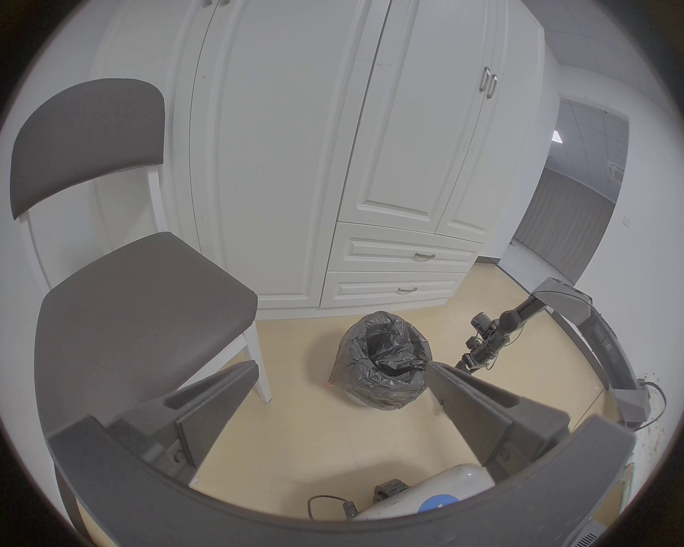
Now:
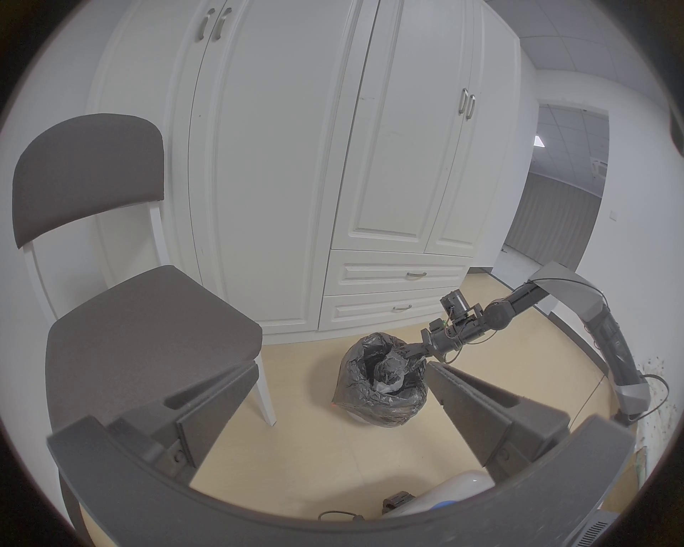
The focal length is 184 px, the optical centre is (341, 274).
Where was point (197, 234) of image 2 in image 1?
[197, 200]
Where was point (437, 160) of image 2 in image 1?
[454, 137]
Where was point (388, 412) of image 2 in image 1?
[387, 396]
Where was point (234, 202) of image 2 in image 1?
[237, 167]
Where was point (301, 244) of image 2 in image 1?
[306, 214]
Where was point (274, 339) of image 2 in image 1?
[273, 314]
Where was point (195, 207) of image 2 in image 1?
[196, 172]
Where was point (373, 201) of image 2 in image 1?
[385, 173]
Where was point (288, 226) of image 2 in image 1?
[292, 194]
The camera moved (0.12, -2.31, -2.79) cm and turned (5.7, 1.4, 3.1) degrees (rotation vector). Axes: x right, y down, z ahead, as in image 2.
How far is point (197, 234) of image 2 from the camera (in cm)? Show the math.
Match in image 1: (197, 200)
Lens distortion: too large to triangulate
Estimated depth ≈ 41.7 cm
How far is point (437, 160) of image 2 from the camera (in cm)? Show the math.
Match in image 1: (454, 137)
Lens distortion: too large to triangulate
Estimated depth ≈ 52.0 cm
